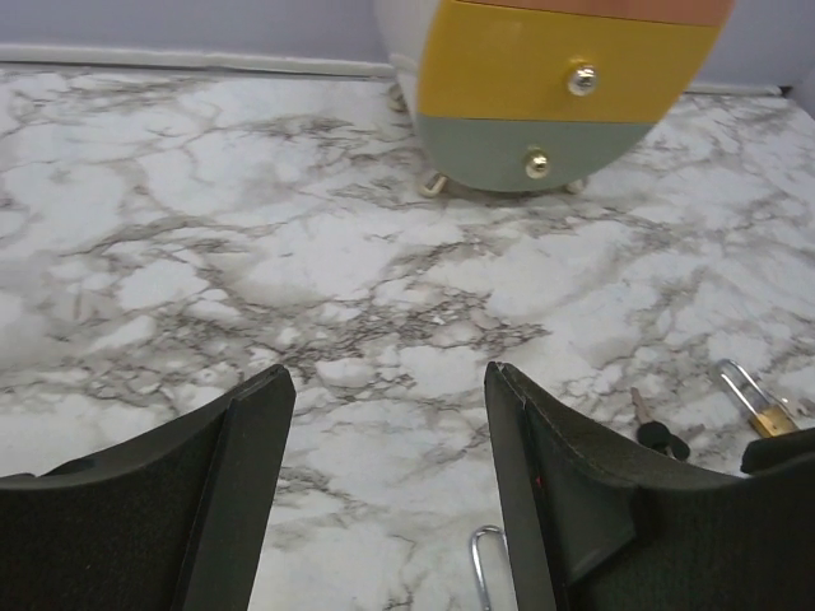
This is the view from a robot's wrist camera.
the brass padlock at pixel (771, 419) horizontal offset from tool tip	28.4 centimeters to the right.
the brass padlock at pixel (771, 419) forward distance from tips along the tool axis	9.6 centimeters.
